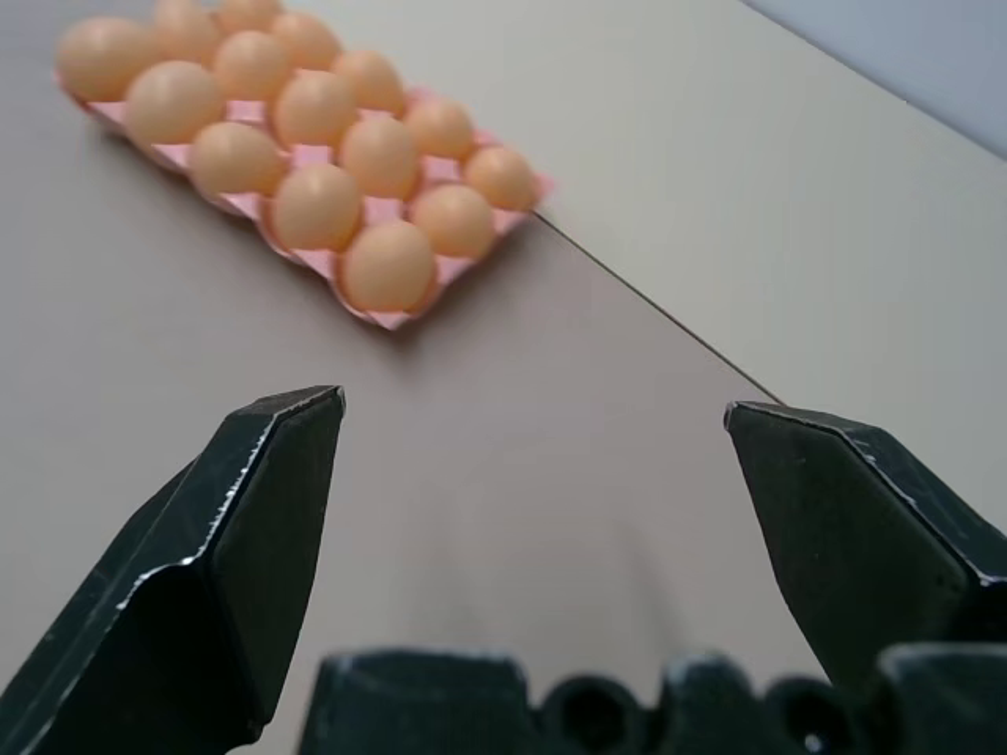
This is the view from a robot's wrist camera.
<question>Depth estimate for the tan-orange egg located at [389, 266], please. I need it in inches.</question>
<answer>Approx. 10.7 in.</answer>
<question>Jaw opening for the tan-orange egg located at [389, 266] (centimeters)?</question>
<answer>Approx. 4.1 cm.</answer>
